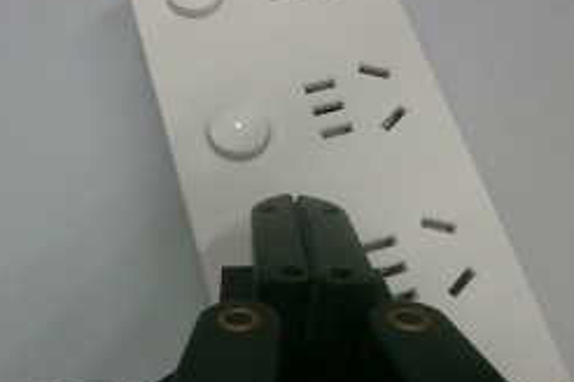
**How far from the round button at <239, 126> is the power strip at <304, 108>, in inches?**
0.7 in

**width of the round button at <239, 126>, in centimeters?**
1.4 cm

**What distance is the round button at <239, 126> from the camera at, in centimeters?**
12.2 cm

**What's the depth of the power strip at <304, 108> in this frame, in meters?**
0.125 m

